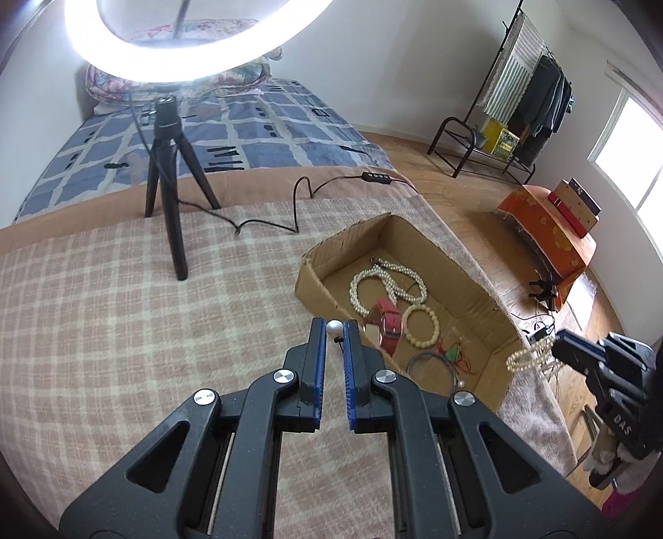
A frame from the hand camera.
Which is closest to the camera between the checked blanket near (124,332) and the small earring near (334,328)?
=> It looks like the small earring is nearer.
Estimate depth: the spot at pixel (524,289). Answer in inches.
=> 40.4 inches.
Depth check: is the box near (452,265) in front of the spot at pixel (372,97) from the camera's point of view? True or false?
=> True
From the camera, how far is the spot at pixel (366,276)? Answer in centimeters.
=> Estimated at 32.9 centimeters.
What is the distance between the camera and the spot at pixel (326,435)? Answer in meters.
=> Its depth is about 0.201 meters.
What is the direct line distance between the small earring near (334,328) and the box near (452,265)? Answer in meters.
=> Best guess: 0.255 meters.
